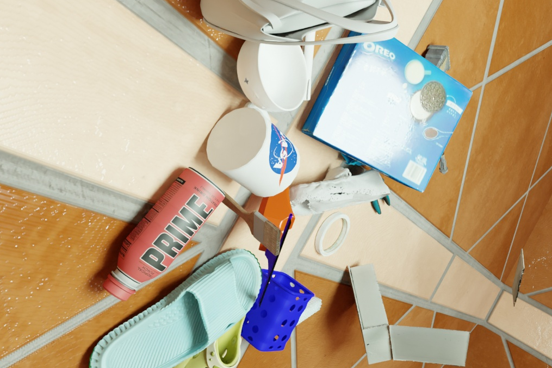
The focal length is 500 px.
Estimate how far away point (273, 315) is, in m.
0.827
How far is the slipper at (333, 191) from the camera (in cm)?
89.2
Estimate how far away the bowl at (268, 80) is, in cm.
64.2
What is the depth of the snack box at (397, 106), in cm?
82.4
